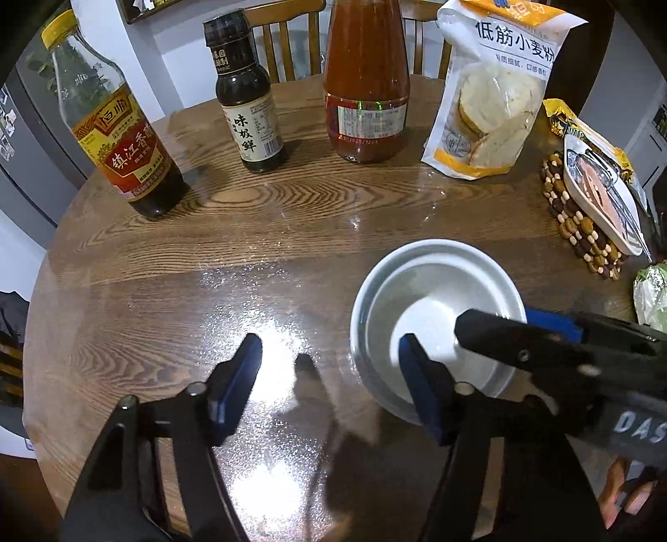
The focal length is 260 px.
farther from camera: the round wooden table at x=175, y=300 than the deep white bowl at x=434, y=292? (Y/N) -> Y
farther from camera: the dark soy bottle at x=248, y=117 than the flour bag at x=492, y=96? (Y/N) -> Y
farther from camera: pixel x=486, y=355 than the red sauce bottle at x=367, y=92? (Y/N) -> N
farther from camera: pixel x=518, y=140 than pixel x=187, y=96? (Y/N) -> N
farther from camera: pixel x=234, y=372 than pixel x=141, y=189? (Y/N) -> N
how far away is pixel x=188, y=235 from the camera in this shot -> around 204 mm
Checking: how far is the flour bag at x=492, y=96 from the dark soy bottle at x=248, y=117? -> around 190 mm
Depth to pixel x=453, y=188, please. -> around 210 mm
